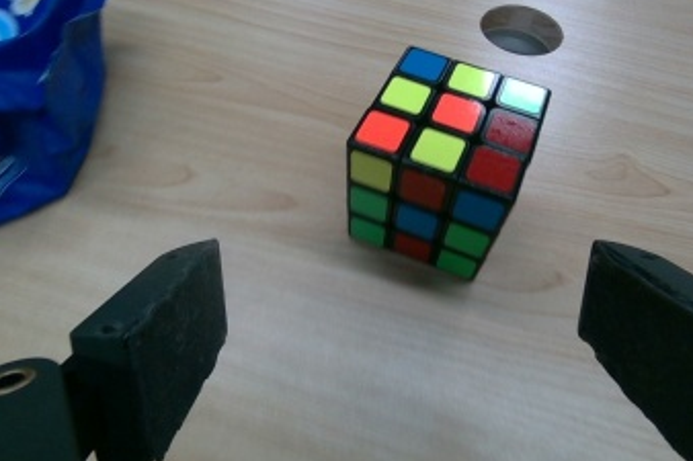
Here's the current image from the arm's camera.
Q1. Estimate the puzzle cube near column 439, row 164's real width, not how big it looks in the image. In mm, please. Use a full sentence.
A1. The width across the puzzle cube near column 439, row 164 works out to 56 millimeters.

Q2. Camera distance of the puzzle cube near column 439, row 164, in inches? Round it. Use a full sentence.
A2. The puzzle cube near column 439, row 164 appears at a camera distance of 6 inches.

